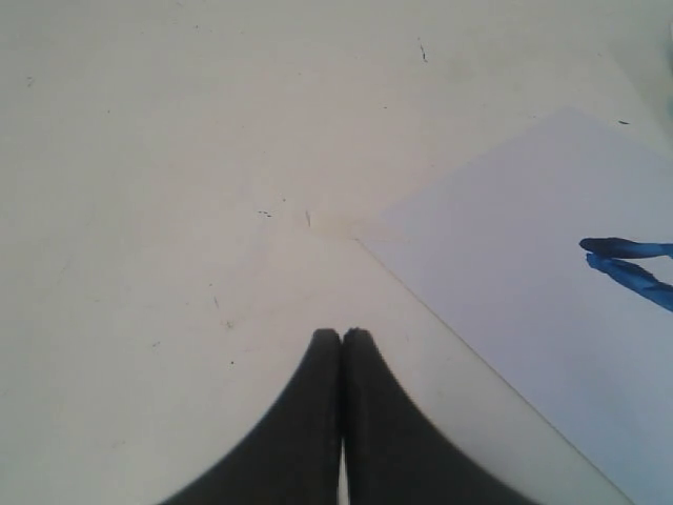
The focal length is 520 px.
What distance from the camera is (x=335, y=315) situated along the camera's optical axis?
0.264m

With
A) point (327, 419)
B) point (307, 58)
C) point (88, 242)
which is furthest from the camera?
point (307, 58)

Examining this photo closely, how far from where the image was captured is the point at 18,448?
0.217 m

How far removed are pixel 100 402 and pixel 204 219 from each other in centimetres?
11.8

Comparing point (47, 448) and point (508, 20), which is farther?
point (508, 20)

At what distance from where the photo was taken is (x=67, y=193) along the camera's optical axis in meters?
0.330

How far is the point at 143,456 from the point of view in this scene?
215mm

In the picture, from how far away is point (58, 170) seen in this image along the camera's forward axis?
1.132 ft

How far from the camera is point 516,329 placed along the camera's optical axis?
25.8 cm

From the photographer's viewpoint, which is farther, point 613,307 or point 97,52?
point 97,52

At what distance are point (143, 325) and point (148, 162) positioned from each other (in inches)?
5.28

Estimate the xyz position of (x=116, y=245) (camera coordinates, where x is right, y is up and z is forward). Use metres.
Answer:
(-0.125, -0.009, 0.297)

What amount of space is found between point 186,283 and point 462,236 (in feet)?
0.517

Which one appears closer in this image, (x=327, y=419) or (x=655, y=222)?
(x=327, y=419)

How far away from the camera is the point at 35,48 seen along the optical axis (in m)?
0.467

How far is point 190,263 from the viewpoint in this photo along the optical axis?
28.8cm

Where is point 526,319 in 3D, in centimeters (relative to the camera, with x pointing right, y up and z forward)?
(9.7, -4.5, 26.2)

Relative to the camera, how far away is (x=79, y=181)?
0.337 meters

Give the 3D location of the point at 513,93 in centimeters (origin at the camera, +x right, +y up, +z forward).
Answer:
(14.1, 10.7, 41.1)

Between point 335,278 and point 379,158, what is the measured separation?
0.358 feet

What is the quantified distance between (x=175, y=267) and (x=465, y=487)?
0.807ft

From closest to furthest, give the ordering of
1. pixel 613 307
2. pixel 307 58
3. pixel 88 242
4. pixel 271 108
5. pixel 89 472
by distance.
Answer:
pixel 89 472 < pixel 613 307 < pixel 88 242 < pixel 271 108 < pixel 307 58

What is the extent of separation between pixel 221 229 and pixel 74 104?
0.624ft
